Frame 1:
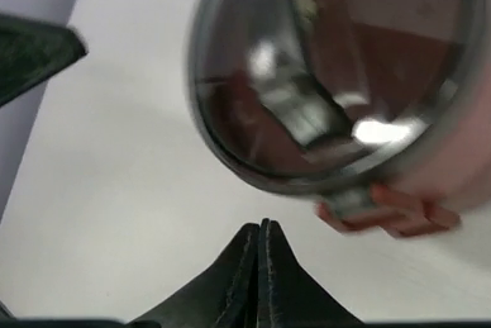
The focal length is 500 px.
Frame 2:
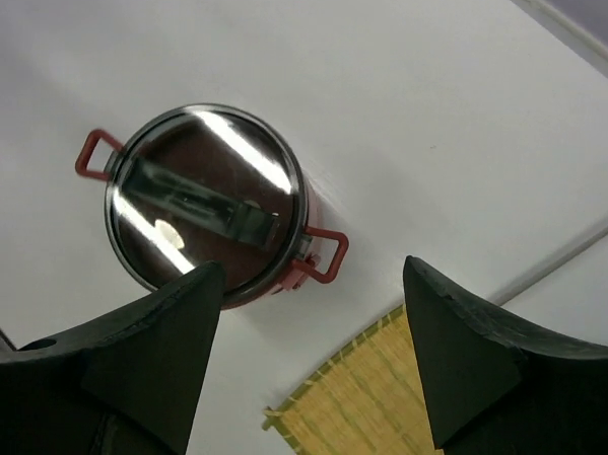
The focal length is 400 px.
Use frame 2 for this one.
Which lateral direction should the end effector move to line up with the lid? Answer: left
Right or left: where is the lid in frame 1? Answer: right
